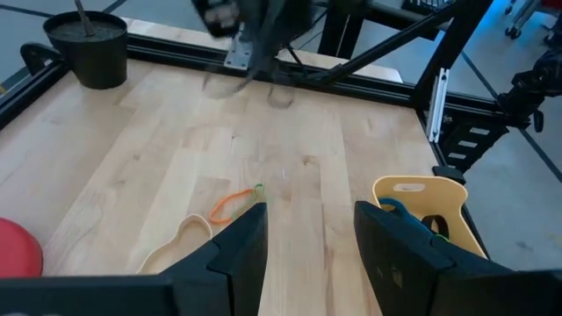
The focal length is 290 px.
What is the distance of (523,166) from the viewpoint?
1953mm

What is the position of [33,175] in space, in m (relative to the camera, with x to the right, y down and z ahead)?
(-0.334, 0.020, 0.377)

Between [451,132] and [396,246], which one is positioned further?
[451,132]

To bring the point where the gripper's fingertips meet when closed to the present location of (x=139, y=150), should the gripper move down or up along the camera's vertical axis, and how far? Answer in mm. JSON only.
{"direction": "up", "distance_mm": 35}

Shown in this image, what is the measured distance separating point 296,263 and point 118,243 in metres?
0.22

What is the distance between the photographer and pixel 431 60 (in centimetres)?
58.8

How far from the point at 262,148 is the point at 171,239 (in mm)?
205

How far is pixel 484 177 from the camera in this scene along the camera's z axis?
1.80m

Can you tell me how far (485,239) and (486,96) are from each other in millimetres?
1664

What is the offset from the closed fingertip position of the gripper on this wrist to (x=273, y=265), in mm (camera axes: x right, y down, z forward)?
(-22, 110, 241)

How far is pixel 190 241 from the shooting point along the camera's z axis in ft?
1.16

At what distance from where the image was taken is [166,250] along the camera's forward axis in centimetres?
34.0

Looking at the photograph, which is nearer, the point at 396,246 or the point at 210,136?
the point at 396,246

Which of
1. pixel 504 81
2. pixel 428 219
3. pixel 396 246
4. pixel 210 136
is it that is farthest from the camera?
pixel 504 81

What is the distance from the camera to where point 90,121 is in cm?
46.0

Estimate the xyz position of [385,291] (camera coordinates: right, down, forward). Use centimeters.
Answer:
(2.9, 3.8, 8.1)

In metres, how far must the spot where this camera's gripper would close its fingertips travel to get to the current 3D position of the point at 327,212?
0.32

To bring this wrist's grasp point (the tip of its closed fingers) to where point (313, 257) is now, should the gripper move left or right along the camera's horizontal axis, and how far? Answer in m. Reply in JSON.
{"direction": "right", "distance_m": 0.029}

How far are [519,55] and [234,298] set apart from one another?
457.6cm

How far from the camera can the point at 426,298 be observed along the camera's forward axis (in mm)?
62

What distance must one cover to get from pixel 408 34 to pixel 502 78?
309.8 cm

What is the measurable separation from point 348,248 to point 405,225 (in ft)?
1.05

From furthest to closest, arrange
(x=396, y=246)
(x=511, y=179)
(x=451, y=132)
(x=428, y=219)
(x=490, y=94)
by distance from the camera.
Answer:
(x=490, y=94) > (x=511, y=179) > (x=451, y=132) > (x=428, y=219) > (x=396, y=246)

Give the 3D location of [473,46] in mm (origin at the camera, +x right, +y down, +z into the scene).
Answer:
(2270, -1371, 3354)

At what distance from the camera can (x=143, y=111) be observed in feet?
1.63

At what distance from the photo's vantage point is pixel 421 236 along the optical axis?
0.07 m
